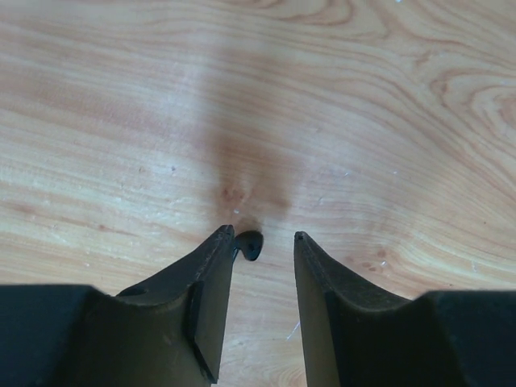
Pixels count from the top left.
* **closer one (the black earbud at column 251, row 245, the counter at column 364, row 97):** counter
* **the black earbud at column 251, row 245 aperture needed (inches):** 0.6
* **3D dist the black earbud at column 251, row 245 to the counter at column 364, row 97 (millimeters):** 93
